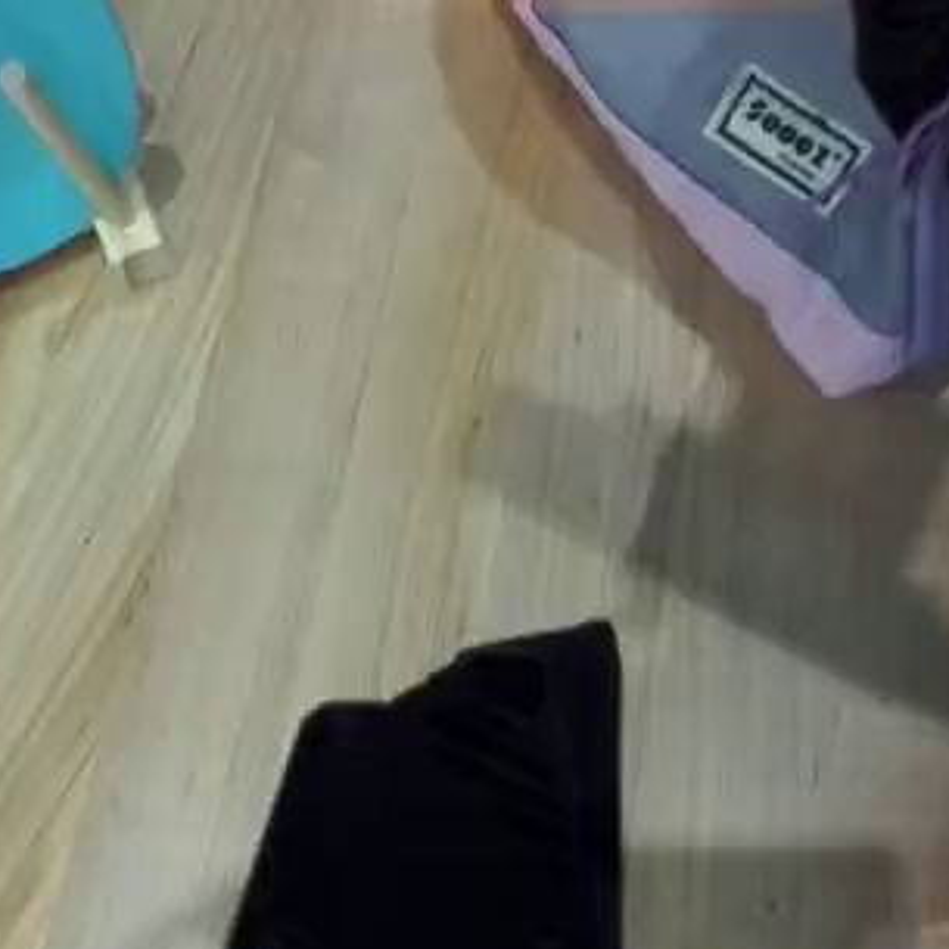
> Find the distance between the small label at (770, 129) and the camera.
around 281 mm
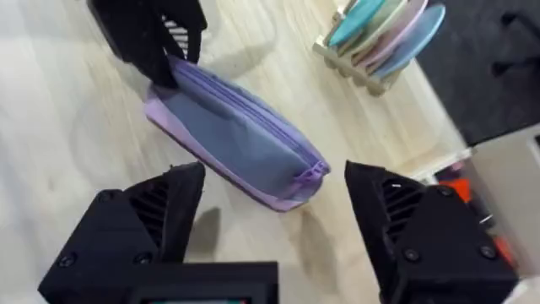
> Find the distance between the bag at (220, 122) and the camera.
around 314 mm
